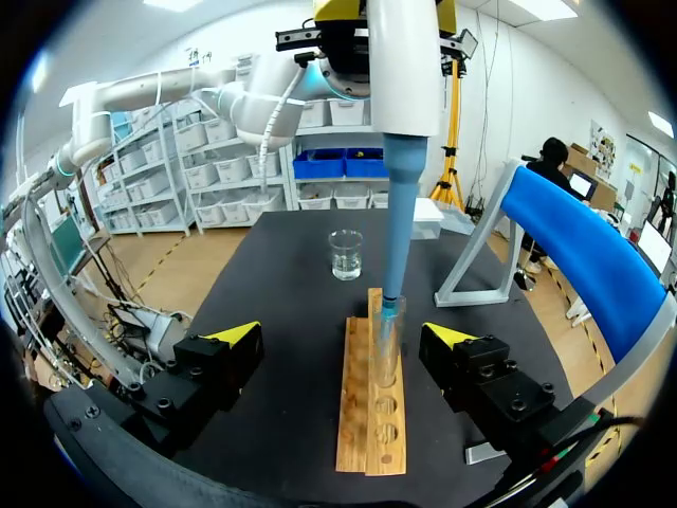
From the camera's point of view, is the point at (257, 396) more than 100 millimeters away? Yep
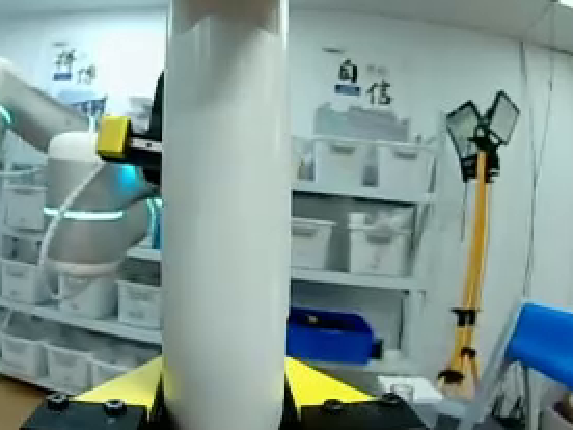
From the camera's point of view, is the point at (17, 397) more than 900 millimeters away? Yep
